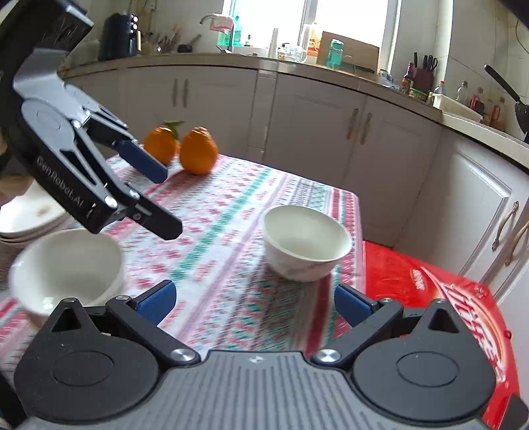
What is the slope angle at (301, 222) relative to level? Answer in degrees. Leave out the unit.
55
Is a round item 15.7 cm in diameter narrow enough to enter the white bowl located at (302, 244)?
No
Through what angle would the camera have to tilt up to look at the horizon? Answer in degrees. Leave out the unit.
31
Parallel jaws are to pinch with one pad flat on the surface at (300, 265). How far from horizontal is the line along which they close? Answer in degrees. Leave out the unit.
16
